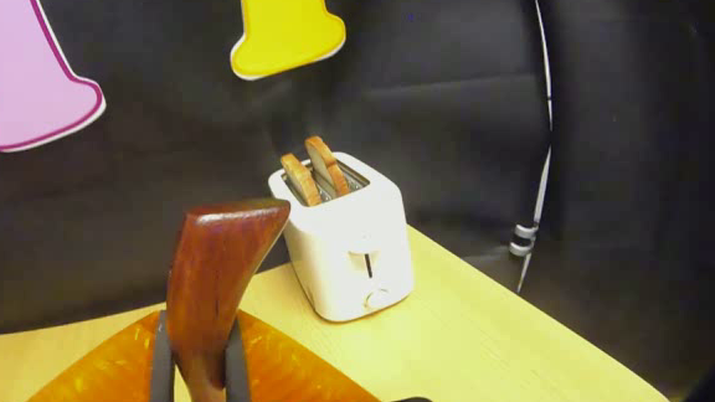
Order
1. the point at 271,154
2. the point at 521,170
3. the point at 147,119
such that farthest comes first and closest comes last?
1. the point at 521,170
2. the point at 271,154
3. the point at 147,119

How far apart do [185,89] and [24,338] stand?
0.514 m

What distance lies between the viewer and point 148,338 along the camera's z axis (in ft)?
0.352

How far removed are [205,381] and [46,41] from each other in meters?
0.383

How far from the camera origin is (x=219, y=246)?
0.309 feet

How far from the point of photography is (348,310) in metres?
0.434

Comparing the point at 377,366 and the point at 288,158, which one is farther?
the point at 288,158

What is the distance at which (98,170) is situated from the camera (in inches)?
14.75

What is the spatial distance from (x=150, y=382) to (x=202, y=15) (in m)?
0.401

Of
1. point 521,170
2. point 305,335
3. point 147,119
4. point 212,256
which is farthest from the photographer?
point 521,170

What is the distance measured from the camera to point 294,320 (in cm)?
47.1

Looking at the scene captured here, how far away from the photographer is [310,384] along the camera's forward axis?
96 mm

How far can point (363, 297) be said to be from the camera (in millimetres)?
427

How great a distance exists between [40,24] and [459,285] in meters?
0.575

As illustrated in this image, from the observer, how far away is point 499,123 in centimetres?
56.7

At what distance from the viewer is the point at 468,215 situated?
649mm

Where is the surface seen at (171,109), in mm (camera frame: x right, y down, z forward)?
(-201, -114, 389)

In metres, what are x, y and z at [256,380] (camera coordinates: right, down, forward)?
(-0.021, 0.055, 0.095)

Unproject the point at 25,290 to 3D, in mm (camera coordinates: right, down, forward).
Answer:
(-439, 171, 402)

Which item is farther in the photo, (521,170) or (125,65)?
(521,170)

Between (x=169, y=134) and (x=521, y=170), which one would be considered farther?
(x=521, y=170)

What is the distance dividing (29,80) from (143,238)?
10.68 inches

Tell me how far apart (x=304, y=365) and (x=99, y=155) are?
1.279 feet
